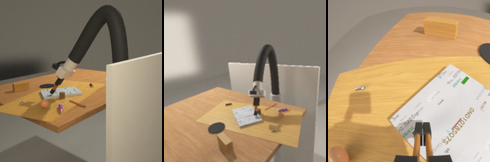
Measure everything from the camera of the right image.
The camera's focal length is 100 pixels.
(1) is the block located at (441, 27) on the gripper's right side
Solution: Yes
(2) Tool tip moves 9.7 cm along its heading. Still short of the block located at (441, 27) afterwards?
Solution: Yes
